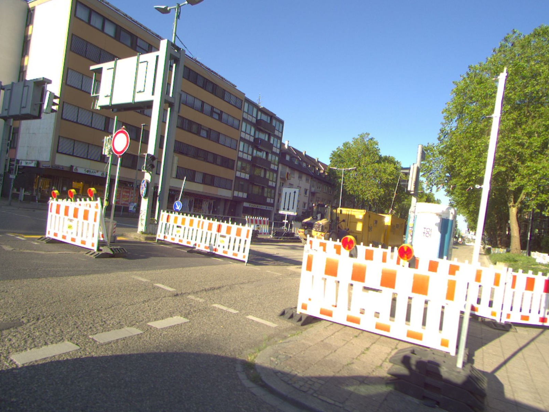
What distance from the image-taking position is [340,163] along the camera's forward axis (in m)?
74.0

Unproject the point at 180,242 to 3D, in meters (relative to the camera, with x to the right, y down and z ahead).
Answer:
(-3.16, 1.17, 11.52)

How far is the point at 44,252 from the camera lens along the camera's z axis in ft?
25.2

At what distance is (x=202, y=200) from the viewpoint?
150 feet

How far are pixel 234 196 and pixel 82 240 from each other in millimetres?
41510

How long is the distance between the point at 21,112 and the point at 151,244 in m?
14.2

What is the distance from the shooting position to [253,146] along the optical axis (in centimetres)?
5286

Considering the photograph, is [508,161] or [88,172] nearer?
[508,161]

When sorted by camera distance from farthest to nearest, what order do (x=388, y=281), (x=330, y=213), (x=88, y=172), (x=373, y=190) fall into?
1. (x=373, y=190)
2. (x=88, y=172)
3. (x=330, y=213)
4. (x=388, y=281)

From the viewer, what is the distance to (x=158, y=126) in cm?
1260

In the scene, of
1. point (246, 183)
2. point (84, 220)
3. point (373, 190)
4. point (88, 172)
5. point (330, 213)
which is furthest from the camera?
point (373, 190)

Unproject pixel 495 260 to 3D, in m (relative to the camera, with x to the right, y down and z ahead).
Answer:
(17.68, 4.16, 26.12)

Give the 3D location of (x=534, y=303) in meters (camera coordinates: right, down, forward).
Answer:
(7.56, 2.72, 9.41)

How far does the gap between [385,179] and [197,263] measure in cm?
6409

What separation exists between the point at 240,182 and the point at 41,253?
4365 cm

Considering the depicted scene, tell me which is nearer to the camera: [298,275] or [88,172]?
[298,275]

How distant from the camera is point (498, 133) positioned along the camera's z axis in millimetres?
3044

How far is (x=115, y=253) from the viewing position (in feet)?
25.8

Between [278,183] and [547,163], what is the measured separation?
129 feet

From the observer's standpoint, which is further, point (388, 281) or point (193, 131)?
point (193, 131)

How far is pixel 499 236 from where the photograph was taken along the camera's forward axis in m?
57.0

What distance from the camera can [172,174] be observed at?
44.2ft

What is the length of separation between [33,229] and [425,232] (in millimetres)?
12093
